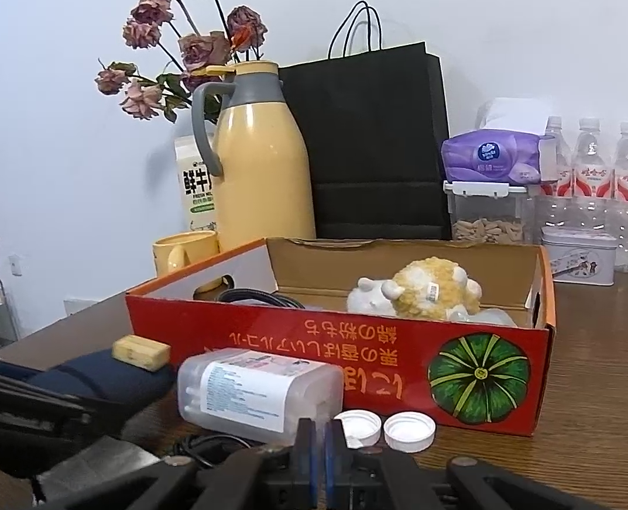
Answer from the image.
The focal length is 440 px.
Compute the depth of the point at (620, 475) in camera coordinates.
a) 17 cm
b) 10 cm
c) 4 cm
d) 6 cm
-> a
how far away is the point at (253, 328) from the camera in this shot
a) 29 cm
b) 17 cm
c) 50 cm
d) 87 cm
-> a
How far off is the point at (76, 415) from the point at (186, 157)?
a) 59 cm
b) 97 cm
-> a
